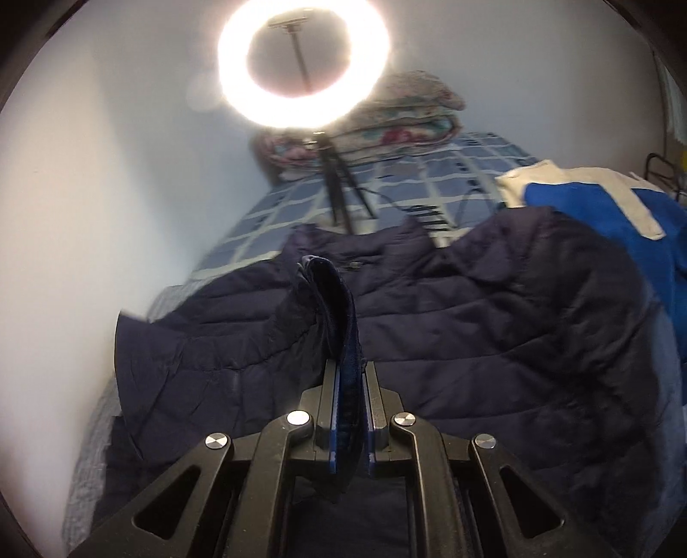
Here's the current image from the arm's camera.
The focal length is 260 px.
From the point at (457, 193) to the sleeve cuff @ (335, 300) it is 0.47 m.
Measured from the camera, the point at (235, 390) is 0.26 m away.
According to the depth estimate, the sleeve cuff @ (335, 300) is 0.12 m from the camera.
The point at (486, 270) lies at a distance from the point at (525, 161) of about 0.58 m.
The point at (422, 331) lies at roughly 0.24 m from the camera.
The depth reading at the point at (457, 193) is 0.47 m.
